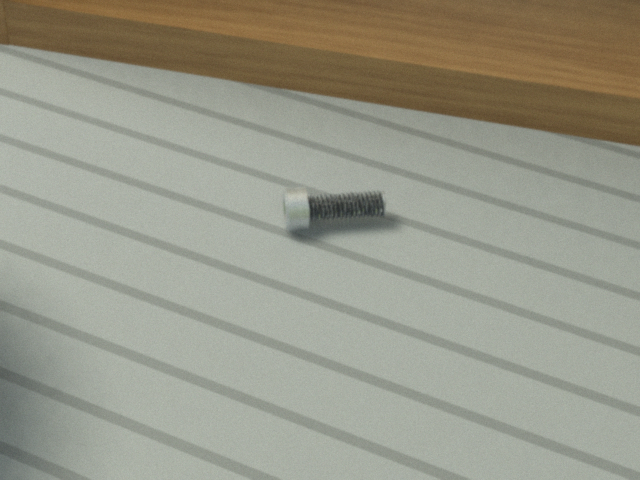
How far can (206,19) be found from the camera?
0.523 metres

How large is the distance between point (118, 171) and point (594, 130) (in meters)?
0.148

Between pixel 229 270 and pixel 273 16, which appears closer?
pixel 229 270

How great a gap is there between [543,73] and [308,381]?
0.144 metres

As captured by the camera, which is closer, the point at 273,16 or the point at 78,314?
the point at 78,314

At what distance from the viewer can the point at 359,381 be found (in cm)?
41.0

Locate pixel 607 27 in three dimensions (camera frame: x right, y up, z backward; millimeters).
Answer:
(94, 69, -521)

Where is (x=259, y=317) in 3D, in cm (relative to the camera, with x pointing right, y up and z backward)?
(-1.6, -2.1, -43.0)

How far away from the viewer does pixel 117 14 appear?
526 millimetres

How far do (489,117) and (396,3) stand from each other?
56 millimetres

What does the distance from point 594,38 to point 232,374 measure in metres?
0.182

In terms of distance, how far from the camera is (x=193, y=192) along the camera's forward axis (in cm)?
47.5

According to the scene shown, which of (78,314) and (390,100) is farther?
(390,100)

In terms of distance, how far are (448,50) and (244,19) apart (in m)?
0.068

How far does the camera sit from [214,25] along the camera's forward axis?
20.48 inches

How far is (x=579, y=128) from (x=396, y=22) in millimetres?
71

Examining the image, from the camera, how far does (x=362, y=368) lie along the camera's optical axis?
1.358 ft

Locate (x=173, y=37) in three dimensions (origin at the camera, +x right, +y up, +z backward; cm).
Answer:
(-4.8, 6.6, -52.2)

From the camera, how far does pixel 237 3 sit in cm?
53.2

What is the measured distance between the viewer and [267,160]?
48.9 centimetres

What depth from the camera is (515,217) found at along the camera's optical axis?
1.531 ft
